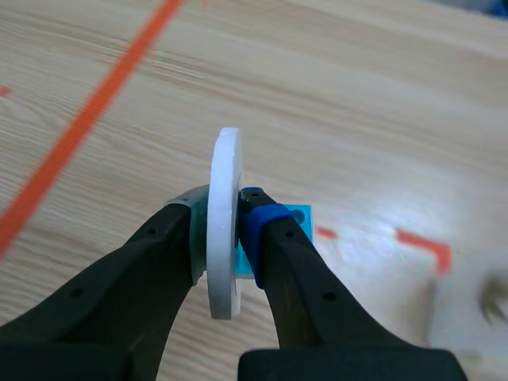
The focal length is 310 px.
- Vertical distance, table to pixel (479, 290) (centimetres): 0.0
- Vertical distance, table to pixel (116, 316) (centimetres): 14.8
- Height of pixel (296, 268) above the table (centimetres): 14.8
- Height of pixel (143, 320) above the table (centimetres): 13.6
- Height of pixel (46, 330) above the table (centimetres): 16.0
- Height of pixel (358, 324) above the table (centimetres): 16.0
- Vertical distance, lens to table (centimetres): 22.2
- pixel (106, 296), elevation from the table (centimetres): 15.3
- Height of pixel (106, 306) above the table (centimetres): 15.2
